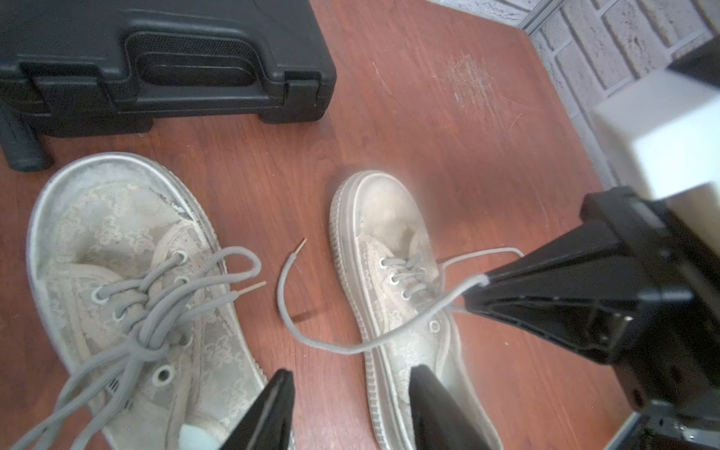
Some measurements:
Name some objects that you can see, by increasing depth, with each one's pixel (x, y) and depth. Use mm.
1. white sneaker: [129, 276]; 154 mm
2. black plastic case: [68, 68]; 154 mm
3. white sneaker: [392, 279]; 213 mm

